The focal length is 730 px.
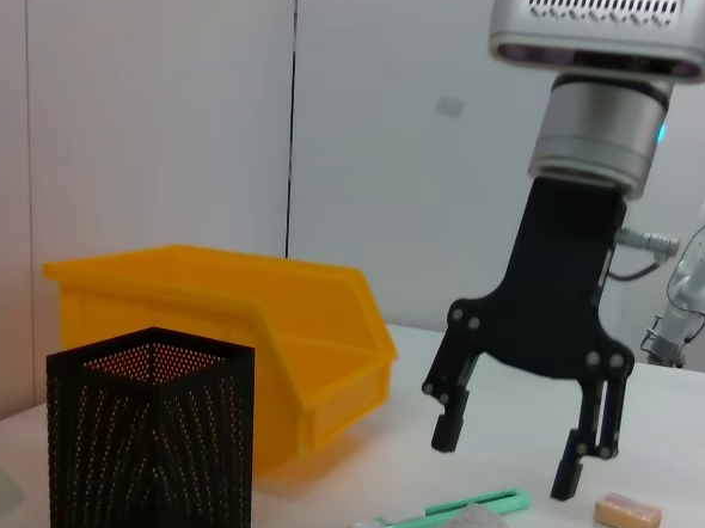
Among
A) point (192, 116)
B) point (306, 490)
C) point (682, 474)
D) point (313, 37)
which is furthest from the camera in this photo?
point (313, 37)

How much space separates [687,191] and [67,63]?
7.167ft

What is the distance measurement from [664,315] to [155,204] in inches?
62.19

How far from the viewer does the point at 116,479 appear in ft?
1.061

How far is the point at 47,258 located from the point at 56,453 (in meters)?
0.266

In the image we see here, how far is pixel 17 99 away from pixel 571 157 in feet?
1.319

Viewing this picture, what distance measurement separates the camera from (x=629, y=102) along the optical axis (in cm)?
30.1

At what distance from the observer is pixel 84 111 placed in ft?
1.912

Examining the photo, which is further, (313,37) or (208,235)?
(313,37)

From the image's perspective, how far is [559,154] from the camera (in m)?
0.314

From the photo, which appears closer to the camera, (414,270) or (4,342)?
(4,342)

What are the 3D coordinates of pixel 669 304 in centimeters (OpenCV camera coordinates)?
(80.2, 10.2, 187.9)

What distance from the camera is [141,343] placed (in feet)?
1.280

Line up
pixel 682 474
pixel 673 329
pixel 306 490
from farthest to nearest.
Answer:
pixel 673 329 > pixel 682 474 > pixel 306 490

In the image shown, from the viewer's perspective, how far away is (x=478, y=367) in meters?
0.730

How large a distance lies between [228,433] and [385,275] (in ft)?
1.783

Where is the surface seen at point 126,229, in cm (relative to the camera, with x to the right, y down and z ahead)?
(-20.1, -3.0, 64.4)

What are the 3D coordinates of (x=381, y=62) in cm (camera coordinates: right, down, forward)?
(3.4, -23.2, 84.1)

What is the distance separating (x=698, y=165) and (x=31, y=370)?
2226 millimetres

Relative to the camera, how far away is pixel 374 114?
85.4 cm

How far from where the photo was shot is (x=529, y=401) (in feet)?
2.090

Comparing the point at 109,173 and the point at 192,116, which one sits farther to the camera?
the point at 192,116

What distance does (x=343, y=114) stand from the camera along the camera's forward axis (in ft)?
2.836
